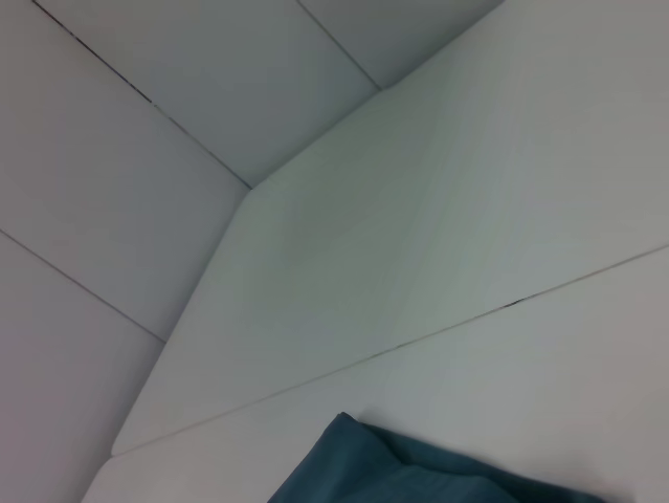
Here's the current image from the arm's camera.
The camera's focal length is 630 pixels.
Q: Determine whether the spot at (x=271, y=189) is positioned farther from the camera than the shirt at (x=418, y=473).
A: yes
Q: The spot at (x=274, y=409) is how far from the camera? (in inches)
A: 24.7 in
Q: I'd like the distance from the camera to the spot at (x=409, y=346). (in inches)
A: 20.5 in
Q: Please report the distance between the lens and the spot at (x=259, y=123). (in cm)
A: 116.9 cm
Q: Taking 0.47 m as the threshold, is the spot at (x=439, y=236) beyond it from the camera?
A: yes
